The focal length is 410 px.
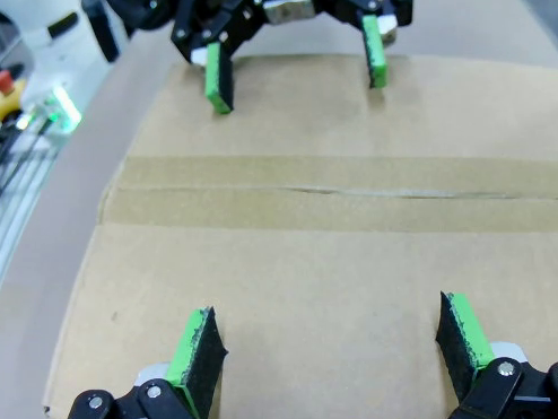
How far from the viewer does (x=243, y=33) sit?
249 millimetres

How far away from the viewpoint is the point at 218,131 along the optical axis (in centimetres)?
22.9

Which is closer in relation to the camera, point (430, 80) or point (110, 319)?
point (110, 319)

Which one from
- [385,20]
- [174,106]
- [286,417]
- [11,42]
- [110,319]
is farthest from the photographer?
[11,42]

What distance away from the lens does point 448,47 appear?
0.444 m

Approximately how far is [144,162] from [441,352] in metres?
0.178

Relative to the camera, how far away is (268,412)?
130mm

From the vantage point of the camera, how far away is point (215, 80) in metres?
0.223

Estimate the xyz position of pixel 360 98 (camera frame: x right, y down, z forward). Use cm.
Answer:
(4.7, -6.5, 23.3)

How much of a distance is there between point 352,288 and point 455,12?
1.680 ft

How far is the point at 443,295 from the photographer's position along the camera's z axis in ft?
0.442

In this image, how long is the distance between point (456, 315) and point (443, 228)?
2.39 inches

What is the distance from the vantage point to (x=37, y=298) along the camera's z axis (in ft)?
0.980

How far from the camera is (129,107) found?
436 millimetres

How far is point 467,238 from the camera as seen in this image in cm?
16.6

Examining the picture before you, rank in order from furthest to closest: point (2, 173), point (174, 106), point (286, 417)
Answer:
point (2, 173) > point (174, 106) > point (286, 417)

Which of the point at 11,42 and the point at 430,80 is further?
the point at 11,42

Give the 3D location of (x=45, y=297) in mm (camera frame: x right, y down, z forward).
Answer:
(-194, 71, 299)

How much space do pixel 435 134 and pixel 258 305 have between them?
13.0 cm

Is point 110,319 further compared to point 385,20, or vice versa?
point 385,20

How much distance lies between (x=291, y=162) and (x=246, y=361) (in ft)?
0.342

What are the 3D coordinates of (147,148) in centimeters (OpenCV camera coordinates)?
(-7.6, -3.5, 22.8)

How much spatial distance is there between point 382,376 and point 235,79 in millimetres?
202
